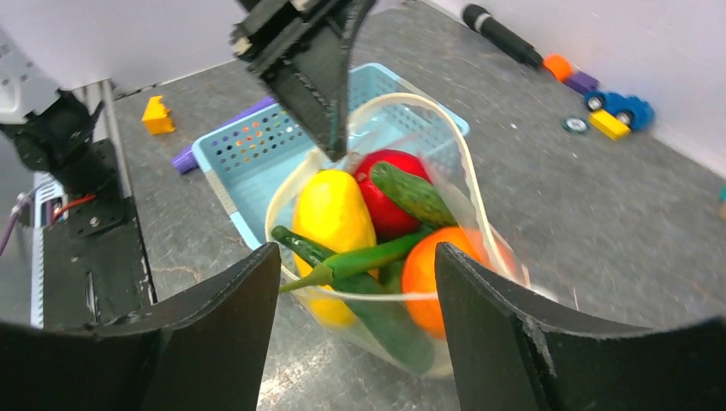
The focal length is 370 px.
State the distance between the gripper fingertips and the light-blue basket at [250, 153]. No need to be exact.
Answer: Approximately 421 millimetres.
